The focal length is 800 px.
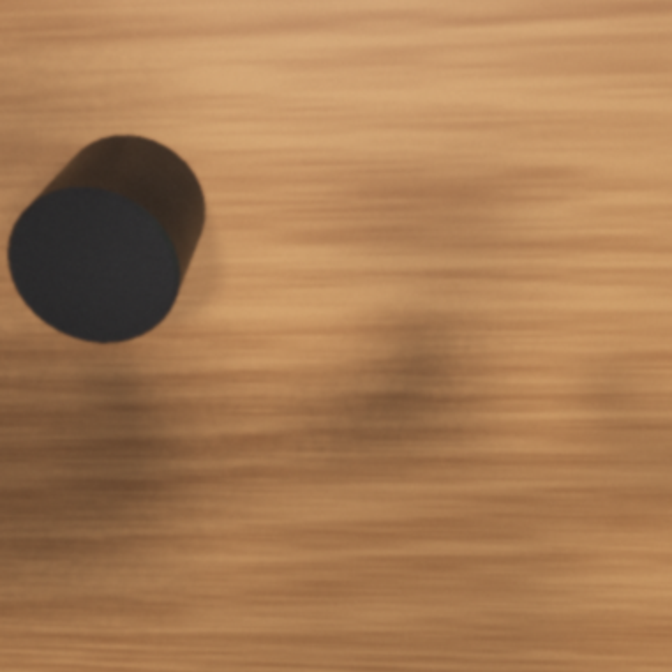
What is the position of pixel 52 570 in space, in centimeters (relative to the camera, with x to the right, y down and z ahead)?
(-8.6, 7.1, 24.0)

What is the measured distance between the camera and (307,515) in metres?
0.228

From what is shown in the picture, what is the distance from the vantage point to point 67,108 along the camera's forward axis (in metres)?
0.168

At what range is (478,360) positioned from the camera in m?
0.201

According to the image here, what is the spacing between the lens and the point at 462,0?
0.157 m

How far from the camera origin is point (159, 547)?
23.5 centimetres

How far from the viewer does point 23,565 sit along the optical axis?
0.240m

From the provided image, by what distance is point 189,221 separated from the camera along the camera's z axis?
0.162 metres

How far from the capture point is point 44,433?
0.701ft

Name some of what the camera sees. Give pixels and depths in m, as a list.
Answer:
- cylinder (108, 240): 0.147 m
